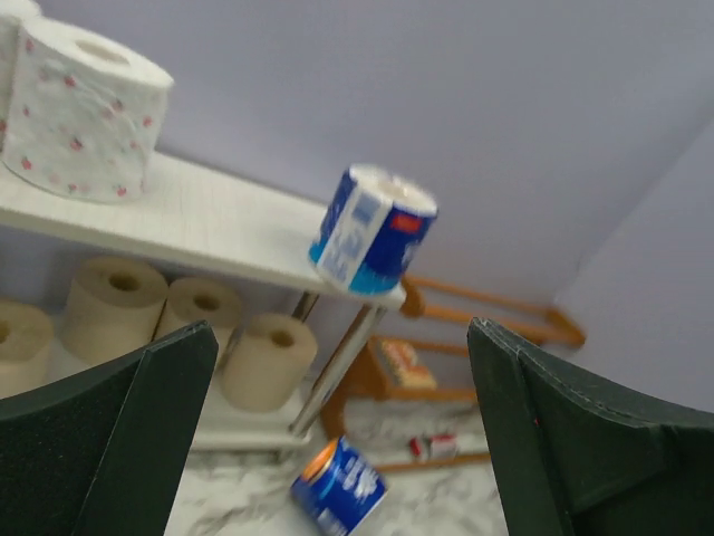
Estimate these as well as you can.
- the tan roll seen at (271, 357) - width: 105 mm.
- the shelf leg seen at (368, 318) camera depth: 542 mm.
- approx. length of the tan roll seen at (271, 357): 149 mm.
